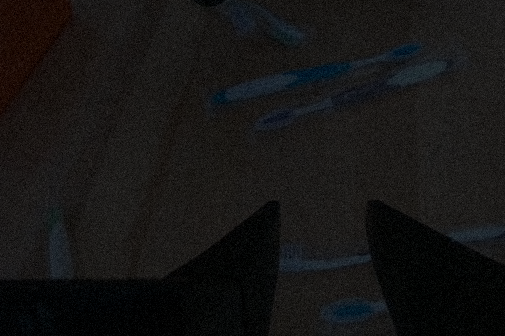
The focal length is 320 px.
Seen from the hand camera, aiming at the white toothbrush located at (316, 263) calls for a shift down.
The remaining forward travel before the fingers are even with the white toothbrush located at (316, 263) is 8 cm.
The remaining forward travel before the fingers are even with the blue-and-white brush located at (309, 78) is 18 cm.
